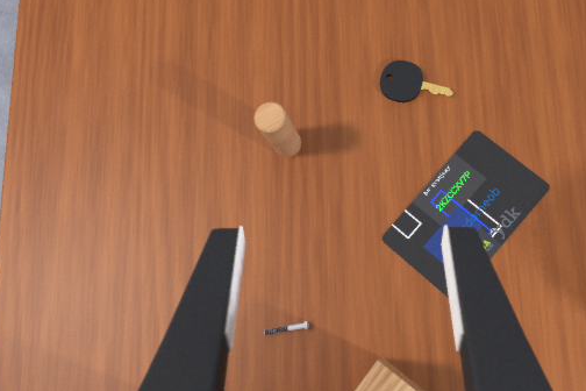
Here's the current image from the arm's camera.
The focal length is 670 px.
what's the side-to-side gap from the fingers to the cylinder at pixel (278, 129)
[millimeters]

Left by 32 mm

what's the side-to-side gap from the fingers to the card
[millimeters]

Right by 74 mm

what's the side-to-side gap from the fingers to the bolt
[millimeters]

Left by 27 mm

what's the side-to-side gap from the fingers to the key
[millimeters]

Right by 42 mm

what's the side-to-side gap from the fingers to the point at (13, 192)
[millimeters]

Left by 204 mm

what's the side-to-side gap from the fingers to the point at (14, 140)
[millimeters]

Left by 208 mm

